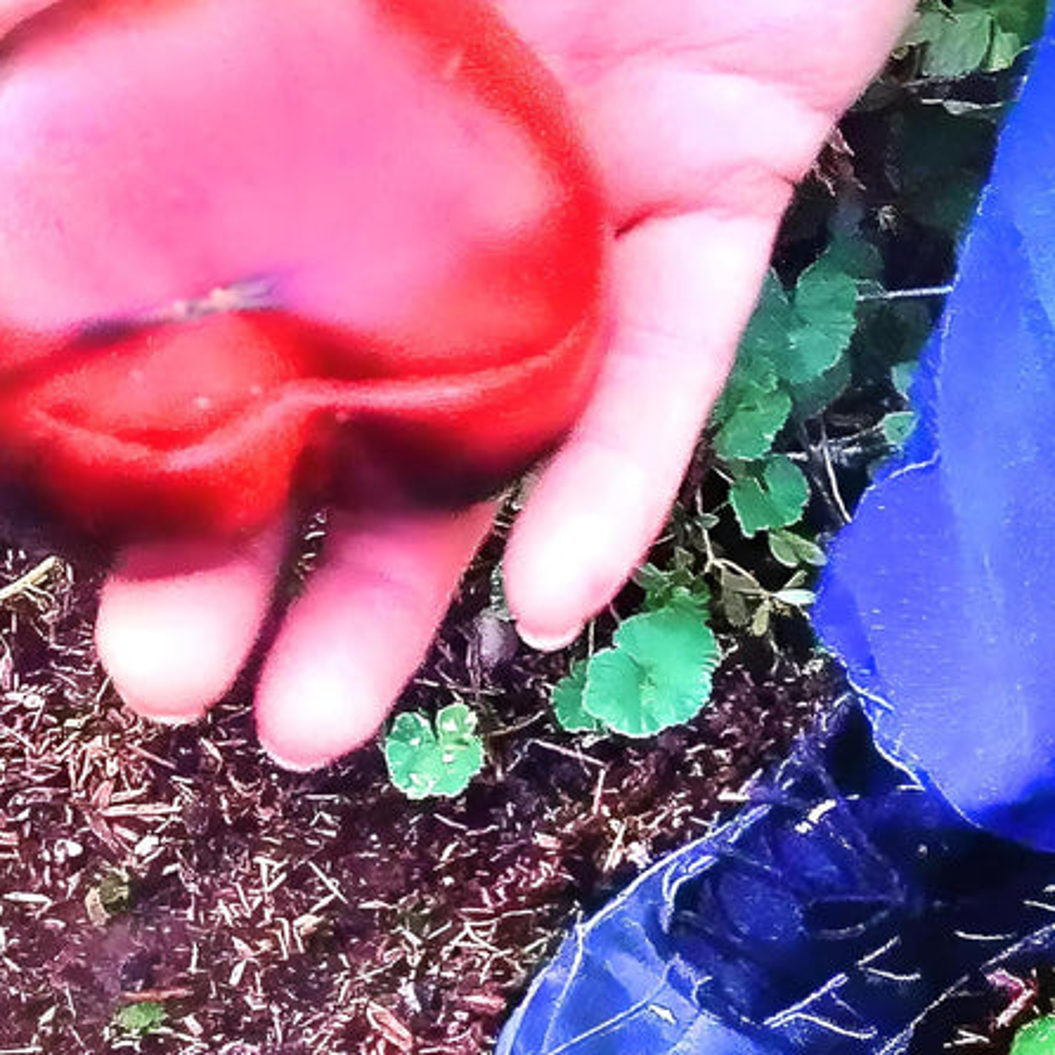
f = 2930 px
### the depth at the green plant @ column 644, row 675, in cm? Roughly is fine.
53 cm

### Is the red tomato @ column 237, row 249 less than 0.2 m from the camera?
no

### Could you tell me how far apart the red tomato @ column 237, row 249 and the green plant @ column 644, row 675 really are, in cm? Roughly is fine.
17 cm

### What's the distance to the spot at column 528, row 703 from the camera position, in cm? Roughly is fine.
57 cm

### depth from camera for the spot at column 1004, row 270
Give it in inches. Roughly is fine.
18 in

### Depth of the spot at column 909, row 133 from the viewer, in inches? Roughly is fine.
22 in

